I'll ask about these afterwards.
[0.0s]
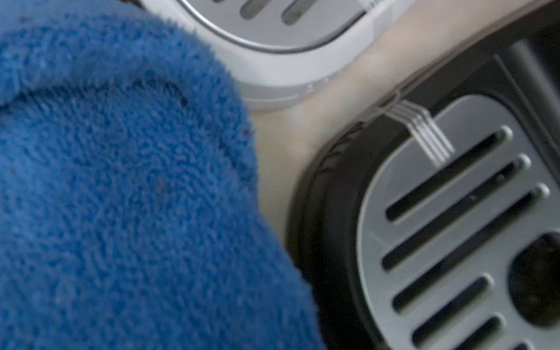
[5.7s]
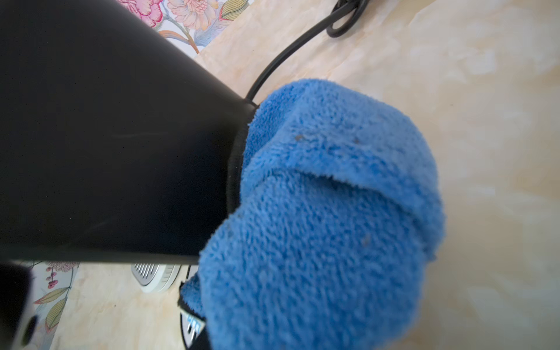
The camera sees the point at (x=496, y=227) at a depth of 100 millimetres.
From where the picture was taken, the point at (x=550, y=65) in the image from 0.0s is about 152 millimetres away.
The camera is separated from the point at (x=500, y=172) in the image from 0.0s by 137 millimetres.
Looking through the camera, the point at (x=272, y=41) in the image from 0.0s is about 118 millimetres away.
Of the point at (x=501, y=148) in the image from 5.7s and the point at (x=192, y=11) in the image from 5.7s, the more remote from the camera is the point at (x=192, y=11) in the image from 5.7s.
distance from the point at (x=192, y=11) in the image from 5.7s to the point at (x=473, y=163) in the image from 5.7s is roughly 518 millimetres
